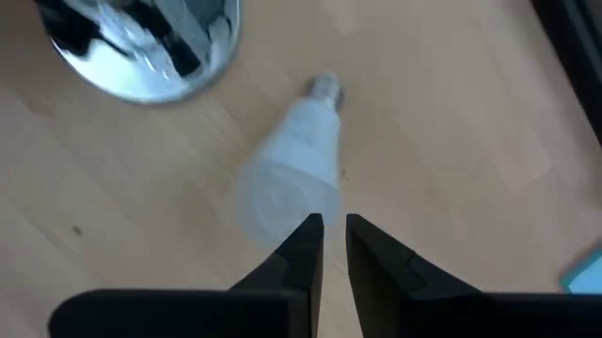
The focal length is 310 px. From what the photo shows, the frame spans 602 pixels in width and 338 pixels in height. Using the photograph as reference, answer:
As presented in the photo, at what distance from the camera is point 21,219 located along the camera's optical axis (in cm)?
17.5

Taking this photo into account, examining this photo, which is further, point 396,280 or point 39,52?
point 39,52

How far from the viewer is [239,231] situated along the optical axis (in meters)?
0.20

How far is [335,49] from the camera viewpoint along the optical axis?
190 millimetres

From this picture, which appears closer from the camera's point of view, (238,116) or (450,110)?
(238,116)

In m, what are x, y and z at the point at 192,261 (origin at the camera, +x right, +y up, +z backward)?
(-0.071, -0.058, -0.193)

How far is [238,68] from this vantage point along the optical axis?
183 mm

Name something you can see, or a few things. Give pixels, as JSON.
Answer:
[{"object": "lightbulb", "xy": [286, 178]}]

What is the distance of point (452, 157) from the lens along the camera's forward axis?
21.2 centimetres

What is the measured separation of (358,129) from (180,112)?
0.11 meters

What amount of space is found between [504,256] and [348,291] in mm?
123

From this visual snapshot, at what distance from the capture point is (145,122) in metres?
0.18

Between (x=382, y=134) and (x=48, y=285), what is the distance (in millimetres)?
227

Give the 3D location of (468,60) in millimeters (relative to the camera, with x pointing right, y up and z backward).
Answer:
(112, 74, -205)

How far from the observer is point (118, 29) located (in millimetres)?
156

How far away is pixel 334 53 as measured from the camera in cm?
19.1

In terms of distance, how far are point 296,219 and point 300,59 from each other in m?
0.10
